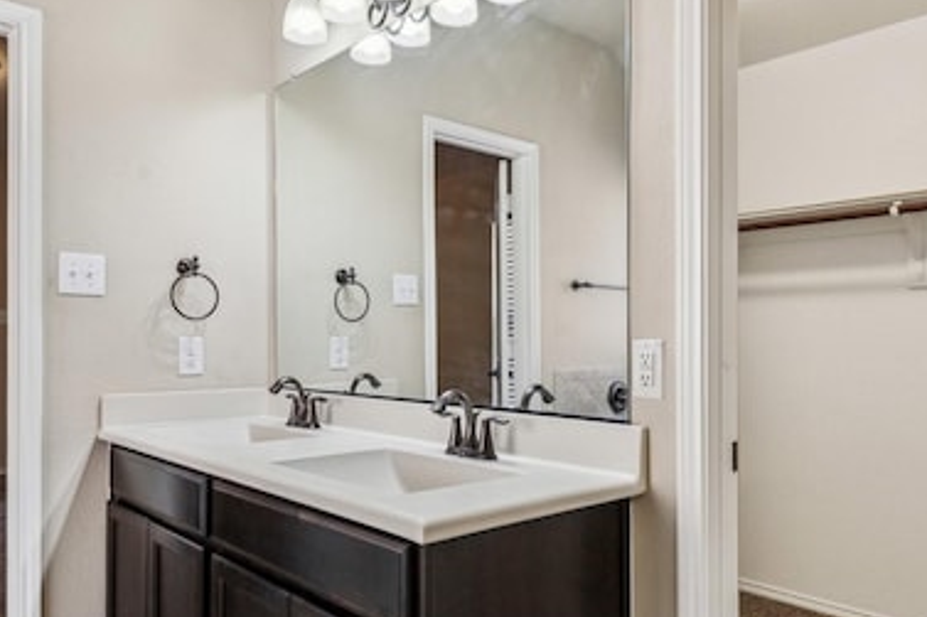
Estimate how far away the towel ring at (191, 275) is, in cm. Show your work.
Edges: (194, 255), (194, 322)
True size ≈ 21.5 cm
Size in the image = 322 − 255 = 67 px
Focal length ≈ 760 px
Depth = focal length × true size ÷ size in the image = 760 × 21.5 ÷ 67 = 243.9 cm
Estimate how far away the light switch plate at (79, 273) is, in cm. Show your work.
Edges: (57, 273), (106, 273)
True size ≈ 14.2 cm
Size in the image = 106 − 57 = 49 px
Depth = focal length × true size ÷ size in the image = 760 × 14.2 ÷ 49 = 220.2 cm
